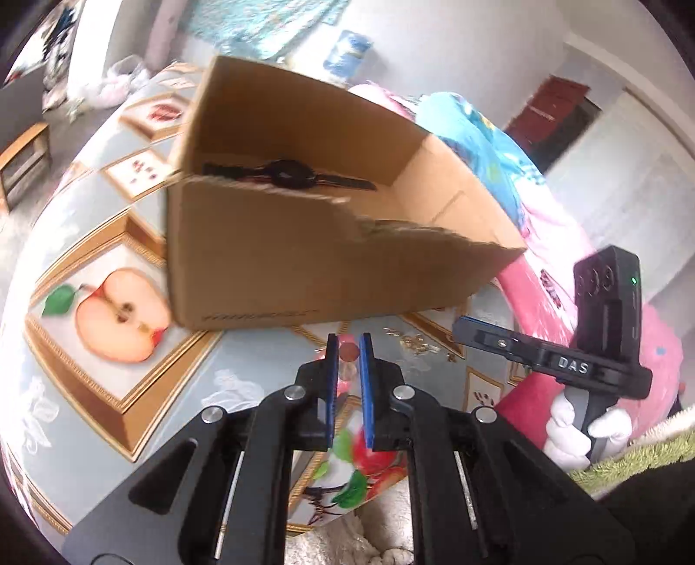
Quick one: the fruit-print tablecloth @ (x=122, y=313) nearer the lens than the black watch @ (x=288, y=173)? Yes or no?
yes
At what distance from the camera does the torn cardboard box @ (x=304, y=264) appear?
I'd estimate 120 mm.
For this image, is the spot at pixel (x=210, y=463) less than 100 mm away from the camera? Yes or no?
yes
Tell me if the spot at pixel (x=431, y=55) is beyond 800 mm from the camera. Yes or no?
yes
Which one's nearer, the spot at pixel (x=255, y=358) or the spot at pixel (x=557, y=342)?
Going with the spot at pixel (x=255, y=358).
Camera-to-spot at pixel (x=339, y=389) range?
182 mm.
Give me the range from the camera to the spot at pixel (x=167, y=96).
About 278 mm from the camera.
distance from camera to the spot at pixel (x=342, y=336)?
About 208 mm.
